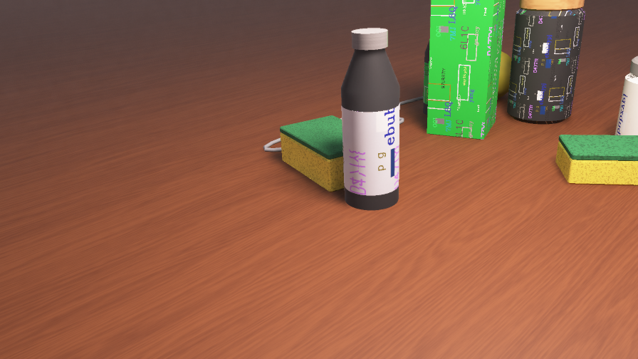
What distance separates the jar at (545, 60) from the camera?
~25.3 in
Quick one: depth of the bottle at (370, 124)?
~17.8 in
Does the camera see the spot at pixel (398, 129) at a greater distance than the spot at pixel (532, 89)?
No
